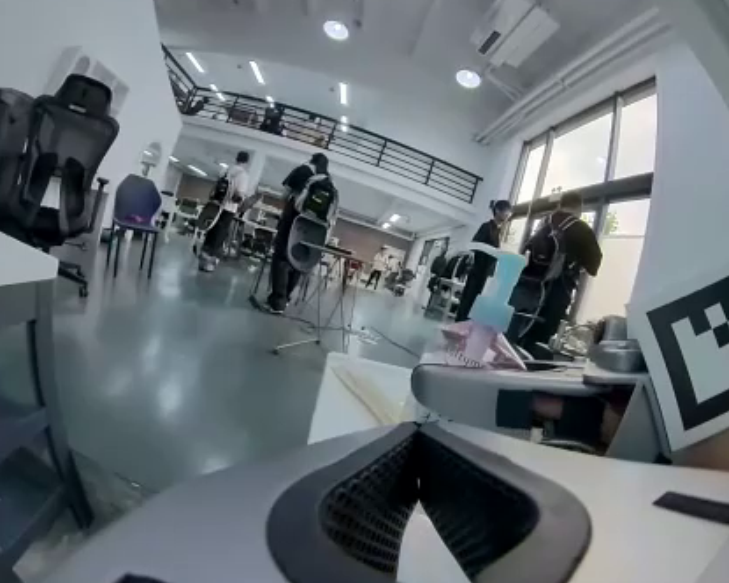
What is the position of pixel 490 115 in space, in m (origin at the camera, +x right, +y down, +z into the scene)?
(2.904, -4.360, 5.273)

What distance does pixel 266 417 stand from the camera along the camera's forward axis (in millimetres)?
963

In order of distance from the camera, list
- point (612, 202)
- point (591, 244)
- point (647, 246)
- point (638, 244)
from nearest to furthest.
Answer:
1. point (591, 244)
2. point (647, 246)
3. point (638, 244)
4. point (612, 202)

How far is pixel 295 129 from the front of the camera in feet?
19.203

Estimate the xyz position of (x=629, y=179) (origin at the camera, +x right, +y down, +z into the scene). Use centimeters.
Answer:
(314.9, -141.4, 211.0)

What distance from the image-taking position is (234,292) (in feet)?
8.363

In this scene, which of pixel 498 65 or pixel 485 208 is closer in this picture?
pixel 498 65

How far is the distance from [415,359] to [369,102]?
6.105m

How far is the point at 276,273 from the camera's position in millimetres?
2320

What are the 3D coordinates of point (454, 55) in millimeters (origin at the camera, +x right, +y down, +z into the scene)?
(1622, -4923, 4199)

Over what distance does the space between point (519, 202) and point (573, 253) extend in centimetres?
396.6

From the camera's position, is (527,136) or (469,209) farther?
(469,209)

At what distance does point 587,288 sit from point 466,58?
509.7cm

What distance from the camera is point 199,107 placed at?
209.43 inches

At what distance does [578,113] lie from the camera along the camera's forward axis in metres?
3.180

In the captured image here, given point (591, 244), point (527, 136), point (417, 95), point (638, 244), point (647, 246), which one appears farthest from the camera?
point (417, 95)

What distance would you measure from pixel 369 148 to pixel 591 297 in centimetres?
543.5

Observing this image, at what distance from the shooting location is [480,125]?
547.8 centimetres

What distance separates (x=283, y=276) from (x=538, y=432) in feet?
7.769

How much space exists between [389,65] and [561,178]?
4.621 metres

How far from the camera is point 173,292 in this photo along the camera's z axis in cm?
197.5

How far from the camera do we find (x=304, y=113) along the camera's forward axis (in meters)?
5.704

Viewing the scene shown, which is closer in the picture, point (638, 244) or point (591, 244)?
point (591, 244)
